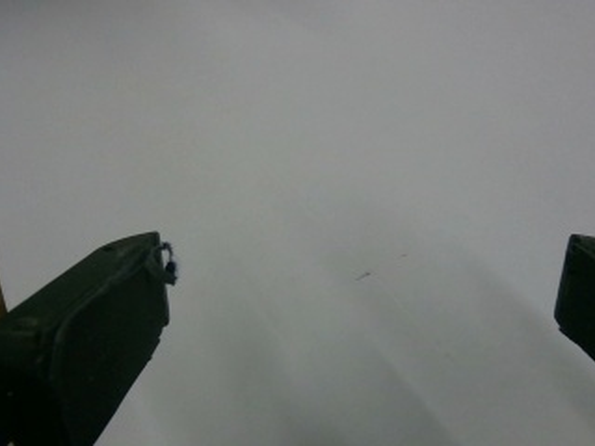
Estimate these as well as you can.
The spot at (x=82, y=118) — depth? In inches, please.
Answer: 9.2in
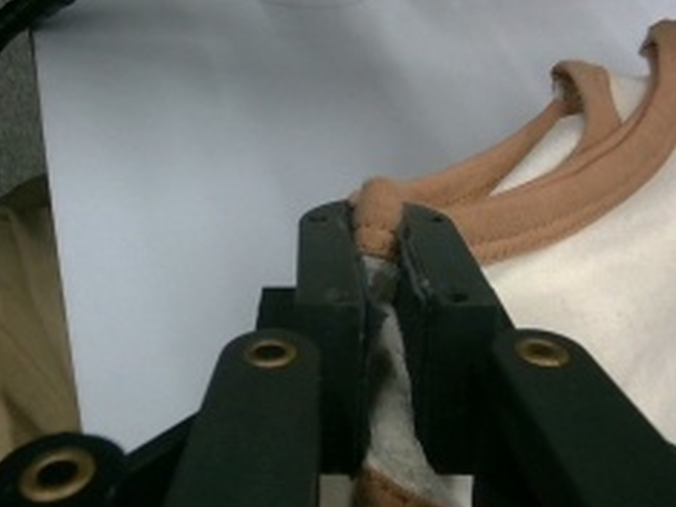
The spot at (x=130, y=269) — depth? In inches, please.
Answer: 7.1in
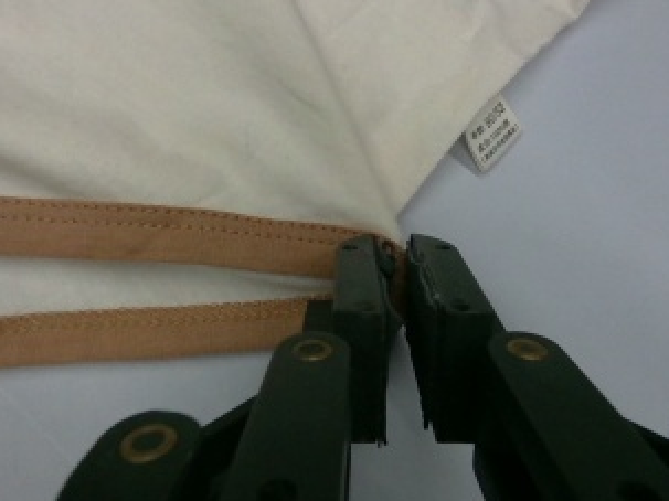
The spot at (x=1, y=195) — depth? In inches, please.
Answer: 3.6in
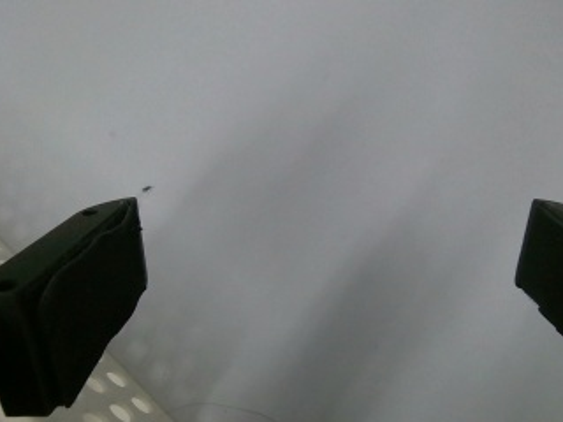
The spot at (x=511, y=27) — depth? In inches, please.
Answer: 6.9in
